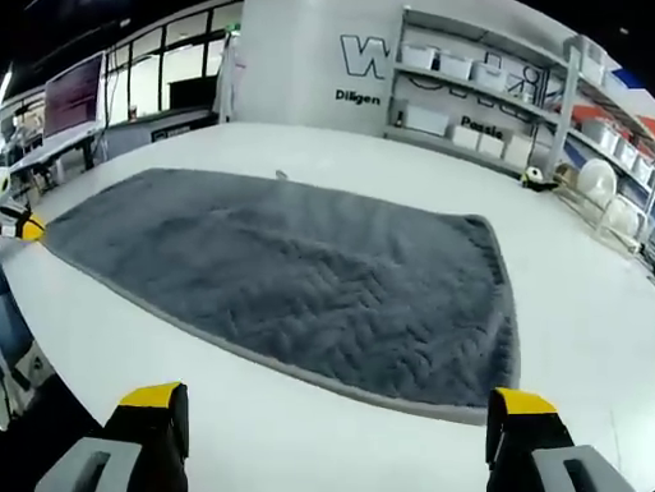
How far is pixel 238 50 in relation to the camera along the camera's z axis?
221.4 cm

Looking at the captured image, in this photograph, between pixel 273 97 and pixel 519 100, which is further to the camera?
pixel 273 97

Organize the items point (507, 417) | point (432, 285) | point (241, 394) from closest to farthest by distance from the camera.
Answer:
point (507, 417)
point (241, 394)
point (432, 285)

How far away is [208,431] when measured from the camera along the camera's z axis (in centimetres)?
12.3

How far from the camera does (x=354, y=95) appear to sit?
2.45m

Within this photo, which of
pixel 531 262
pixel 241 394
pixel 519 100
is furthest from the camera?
pixel 519 100

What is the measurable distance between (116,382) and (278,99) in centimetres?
290.5

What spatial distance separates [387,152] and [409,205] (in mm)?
449

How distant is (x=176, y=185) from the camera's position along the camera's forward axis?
42.9 centimetres

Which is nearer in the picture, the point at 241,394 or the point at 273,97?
the point at 241,394

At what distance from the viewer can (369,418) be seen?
144 millimetres

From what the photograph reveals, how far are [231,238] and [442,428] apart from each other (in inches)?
10.96

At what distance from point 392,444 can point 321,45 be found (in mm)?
3030

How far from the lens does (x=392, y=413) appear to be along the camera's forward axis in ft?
0.48

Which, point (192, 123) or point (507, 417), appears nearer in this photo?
point (507, 417)

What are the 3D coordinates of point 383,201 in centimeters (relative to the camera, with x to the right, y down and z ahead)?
(9.1, -7.4, 43.2)

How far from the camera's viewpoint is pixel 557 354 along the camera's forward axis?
0.609 ft

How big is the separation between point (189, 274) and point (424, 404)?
0.23m

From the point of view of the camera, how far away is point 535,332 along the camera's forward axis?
0.696ft

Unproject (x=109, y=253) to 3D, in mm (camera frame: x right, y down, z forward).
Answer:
(-265, 3, 249)

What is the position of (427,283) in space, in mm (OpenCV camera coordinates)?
(102, 37, 263)

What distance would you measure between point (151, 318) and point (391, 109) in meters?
2.70

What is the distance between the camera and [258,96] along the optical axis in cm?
247.9
